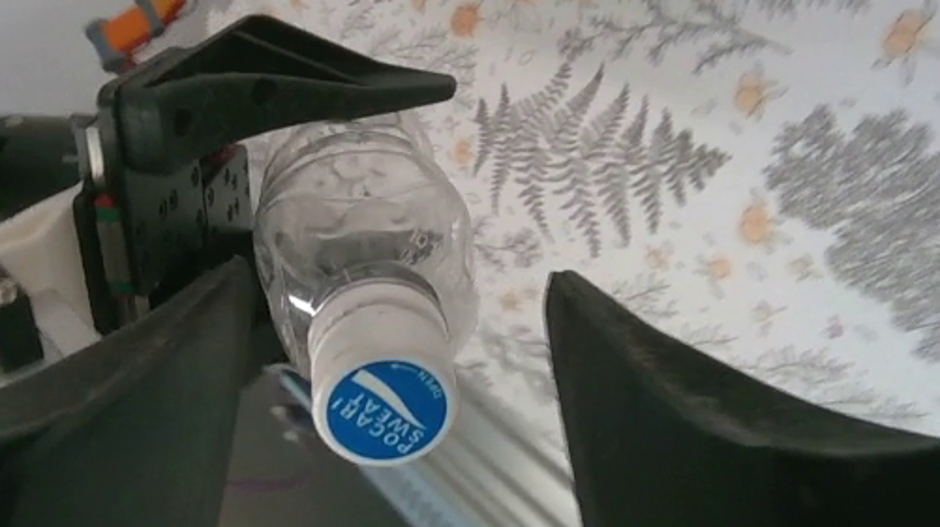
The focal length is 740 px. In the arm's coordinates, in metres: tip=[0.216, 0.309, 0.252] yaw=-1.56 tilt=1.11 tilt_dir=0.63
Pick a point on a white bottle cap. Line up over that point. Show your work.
White bottle cap: at (385, 385)
Spot straight below the gripper: (840, 216)
Error right in the image: about 0.002 m
Error up in the image: about -0.020 m
Image right, in the arm's axes = (cos(yaw), sin(yaw)) = (cos(-1.56), sin(-1.56)) = (0.011, -1.000)
Image up, in the arm's axes = (-sin(yaw), cos(yaw)) = (1.000, 0.011)
Move = error right * image right + error up * image up = 0.002 * (0.011, -1.000) + (-0.020) * (1.000, 0.011) = (-0.020, -0.002) m
Goal = tip + move = (0.216, 0.309) + (-0.020, -0.002) = (0.196, 0.307) m
Distance to move = sqrt((-0.020)^2 + (-0.002)^2) = 0.02010 m
Already lined up (within 0.02 m)? 0.02010 >= 0.02, so no
